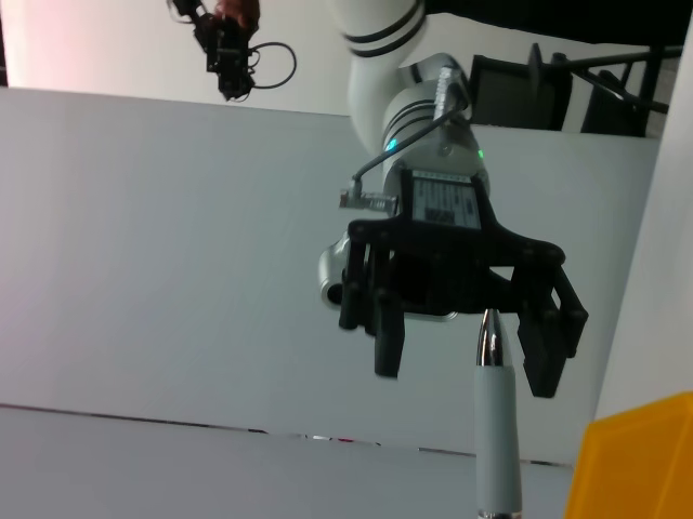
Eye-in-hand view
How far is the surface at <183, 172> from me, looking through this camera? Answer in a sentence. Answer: The camera sees the surface at <183, 172> at a depth of 77.8 centimeters.
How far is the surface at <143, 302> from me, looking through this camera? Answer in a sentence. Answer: The camera sees the surface at <143, 302> at a depth of 81.6 centimeters.
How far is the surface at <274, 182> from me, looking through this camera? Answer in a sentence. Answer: The camera sees the surface at <274, 182> at a depth of 76.9 centimeters.
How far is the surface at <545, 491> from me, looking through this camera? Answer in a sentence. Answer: The camera sees the surface at <545, 491> at a depth of 76.7 centimeters.
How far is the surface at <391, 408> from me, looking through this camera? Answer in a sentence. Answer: The camera sees the surface at <391, 408> at a depth of 81.6 centimeters.
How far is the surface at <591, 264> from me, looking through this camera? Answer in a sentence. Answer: The camera sees the surface at <591, 264> at a depth of 75.5 centimeters.
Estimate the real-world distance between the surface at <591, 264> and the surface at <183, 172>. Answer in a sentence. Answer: The distance separating the surface at <591, 264> and the surface at <183, 172> is roughly 48.3 centimeters.
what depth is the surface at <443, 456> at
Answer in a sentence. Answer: From where the picture was taken, the surface at <443, 456> is about 82.0 centimeters away.
